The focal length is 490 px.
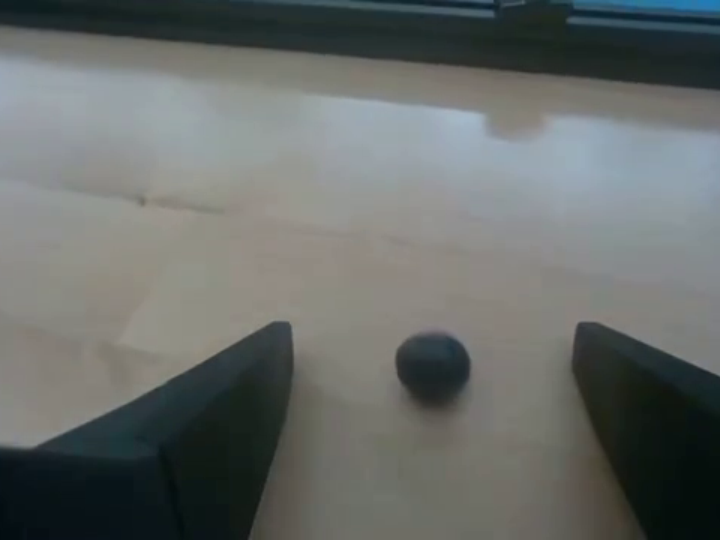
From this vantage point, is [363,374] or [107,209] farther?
[107,209]

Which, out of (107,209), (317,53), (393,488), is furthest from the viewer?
(317,53)

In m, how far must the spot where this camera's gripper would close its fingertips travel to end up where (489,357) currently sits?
0.011

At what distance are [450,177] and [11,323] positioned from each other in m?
0.124

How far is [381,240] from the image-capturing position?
5.30 inches

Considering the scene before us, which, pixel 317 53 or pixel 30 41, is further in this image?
pixel 30 41

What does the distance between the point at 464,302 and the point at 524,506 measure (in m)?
0.047

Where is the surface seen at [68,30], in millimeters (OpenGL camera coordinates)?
(-136, 112, -237)

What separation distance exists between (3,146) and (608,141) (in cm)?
20.5

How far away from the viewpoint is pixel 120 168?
0.541ft

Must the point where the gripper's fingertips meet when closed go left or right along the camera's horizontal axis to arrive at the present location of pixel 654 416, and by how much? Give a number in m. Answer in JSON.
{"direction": "right", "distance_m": 0.029}

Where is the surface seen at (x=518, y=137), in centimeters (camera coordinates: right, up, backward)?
(5.2, 4.3, -15.6)

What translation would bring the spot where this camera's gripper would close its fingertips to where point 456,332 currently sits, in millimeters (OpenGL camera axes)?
(4, 3, -7)

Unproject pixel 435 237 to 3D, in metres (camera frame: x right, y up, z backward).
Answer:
(0.021, 0.009, -0.133)

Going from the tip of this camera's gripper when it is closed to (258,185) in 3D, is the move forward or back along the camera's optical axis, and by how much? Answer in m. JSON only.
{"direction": "forward", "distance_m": 0.045}

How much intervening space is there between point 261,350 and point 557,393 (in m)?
0.063

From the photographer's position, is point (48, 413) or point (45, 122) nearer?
point (48, 413)

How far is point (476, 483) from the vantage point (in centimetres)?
9.4

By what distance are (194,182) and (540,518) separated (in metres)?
0.132

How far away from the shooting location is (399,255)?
13.1 cm

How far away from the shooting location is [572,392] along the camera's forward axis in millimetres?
103

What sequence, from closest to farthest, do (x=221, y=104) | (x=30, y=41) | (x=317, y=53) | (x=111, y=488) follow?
1. (x=111, y=488)
2. (x=221, y=104)
3. (x=317, y=53)
4. (x=30, y=41)

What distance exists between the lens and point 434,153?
15.5 cm

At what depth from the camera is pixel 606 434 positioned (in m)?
0.091

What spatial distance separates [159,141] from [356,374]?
0.371 ft

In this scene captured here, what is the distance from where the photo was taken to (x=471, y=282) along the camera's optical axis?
123mm

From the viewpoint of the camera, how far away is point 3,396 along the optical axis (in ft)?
0.385
